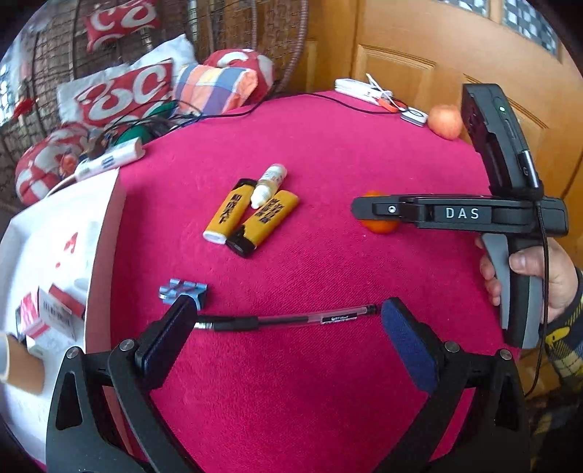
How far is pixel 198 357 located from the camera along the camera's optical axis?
125mm

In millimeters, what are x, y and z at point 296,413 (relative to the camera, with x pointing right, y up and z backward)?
(5, -107, -106)

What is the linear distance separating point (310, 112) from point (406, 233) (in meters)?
0.327

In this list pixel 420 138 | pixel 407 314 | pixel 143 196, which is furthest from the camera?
pixel 420 138

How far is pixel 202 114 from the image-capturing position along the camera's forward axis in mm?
440

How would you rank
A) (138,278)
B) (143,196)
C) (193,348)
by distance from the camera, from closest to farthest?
(193,348) < (138,278) < (143,196)

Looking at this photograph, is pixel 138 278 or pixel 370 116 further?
pixel 370 116

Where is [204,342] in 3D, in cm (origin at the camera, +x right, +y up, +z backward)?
(-5.7, -7.0, -13.3)

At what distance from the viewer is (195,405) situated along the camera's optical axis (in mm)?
104

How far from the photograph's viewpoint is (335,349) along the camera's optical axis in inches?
5.29

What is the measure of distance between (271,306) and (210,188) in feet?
0.503

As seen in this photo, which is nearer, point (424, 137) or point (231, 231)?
point (231, 231)

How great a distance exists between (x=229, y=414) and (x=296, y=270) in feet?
0.385

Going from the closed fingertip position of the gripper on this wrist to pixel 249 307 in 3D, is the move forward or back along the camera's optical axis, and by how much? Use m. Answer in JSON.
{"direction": "forward", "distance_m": 0.022}

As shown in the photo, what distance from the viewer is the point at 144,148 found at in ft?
1.034

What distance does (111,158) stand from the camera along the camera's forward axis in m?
0.254

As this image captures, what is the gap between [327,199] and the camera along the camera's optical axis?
228 millimetres

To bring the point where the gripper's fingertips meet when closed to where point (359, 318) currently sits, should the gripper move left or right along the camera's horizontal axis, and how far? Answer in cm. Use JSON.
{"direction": "right", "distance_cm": 5.1}

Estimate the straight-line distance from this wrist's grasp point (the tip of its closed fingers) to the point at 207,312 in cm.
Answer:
6.3

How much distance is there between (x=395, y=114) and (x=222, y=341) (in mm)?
570

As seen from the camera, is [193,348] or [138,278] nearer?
[193,348]

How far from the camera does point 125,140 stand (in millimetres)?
362

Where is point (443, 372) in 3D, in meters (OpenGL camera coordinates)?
(0.053, -0.045, -0.052)

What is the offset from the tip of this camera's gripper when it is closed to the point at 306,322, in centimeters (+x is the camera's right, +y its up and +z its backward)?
(1.2, -2.2, -1.3)

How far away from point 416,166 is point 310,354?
30.1cm

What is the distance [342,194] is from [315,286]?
0.117 meters

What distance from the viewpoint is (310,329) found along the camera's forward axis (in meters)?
0.143
